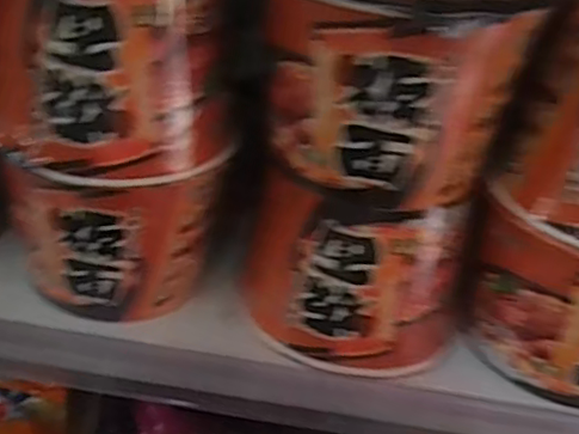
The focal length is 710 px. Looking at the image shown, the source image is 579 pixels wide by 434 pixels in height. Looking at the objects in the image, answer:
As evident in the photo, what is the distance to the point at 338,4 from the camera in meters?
0.295

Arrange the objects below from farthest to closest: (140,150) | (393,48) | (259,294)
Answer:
(259,294), (140,150), (393,48)

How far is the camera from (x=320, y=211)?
381 mm

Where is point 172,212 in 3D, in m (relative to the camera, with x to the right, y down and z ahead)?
(-0.065, -0.003, 0.385)

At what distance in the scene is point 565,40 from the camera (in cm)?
34.8

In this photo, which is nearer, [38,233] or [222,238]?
[38,233]

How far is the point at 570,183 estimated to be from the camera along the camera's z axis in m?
0.352

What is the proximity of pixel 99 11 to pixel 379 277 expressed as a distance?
19.6 cm

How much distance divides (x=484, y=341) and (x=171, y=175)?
0.691 feet

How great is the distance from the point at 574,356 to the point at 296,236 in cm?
16.0

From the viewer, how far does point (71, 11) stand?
30.7 cm

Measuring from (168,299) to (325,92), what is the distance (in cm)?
17.3

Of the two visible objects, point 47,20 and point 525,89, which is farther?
point 525,89

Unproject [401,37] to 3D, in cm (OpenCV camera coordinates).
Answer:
(4.6, -7.3, 29.6)

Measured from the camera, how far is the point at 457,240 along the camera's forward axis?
1.336ft

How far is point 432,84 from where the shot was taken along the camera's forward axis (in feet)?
1.032

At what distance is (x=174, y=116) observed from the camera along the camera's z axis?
35.8cm

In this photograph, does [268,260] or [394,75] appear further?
[268,260]

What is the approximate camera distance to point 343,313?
0.398m

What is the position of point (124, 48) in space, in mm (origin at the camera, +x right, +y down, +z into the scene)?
(-75, -77, 318)

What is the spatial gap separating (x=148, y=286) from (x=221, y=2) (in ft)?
0.542

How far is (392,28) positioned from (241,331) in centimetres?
21.0

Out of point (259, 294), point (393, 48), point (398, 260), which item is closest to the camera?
point (393, 48)
